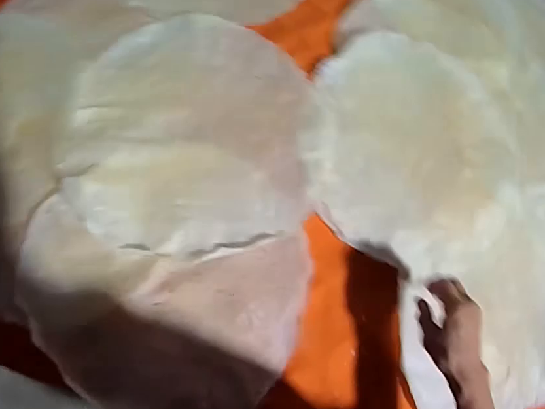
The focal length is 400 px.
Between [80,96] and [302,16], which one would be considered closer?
[80,96]

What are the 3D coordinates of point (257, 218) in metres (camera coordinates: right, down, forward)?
(-0.019, 0.018, 0.514)

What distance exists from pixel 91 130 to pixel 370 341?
18.72 inches

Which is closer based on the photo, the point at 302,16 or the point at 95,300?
the point at 95,300

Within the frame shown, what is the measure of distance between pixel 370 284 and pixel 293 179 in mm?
178

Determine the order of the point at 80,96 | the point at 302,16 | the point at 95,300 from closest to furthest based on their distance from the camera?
the point at 95,300
the point at 80,96
the point at 302,16

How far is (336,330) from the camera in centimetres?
50.3

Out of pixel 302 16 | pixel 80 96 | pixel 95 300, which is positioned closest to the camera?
pixel 95 300

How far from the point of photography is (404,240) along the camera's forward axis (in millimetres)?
548

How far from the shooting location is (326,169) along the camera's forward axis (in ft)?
1.820

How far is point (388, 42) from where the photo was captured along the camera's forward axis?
626mm

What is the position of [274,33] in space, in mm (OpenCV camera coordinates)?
(12, -261, 585)

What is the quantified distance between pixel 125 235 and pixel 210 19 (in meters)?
0.352

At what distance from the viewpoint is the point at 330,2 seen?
0.631m

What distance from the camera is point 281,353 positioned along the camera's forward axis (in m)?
0.482

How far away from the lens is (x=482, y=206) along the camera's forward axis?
58.6cm

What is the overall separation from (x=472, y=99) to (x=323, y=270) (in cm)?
40.4

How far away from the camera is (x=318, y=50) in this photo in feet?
1.933

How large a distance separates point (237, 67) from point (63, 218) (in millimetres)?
322

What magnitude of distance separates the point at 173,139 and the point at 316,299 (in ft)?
0.921

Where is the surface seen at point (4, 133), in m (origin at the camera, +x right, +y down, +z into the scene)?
(-0.365, -0.097, 0.460)

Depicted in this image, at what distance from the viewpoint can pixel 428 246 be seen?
55.2cm
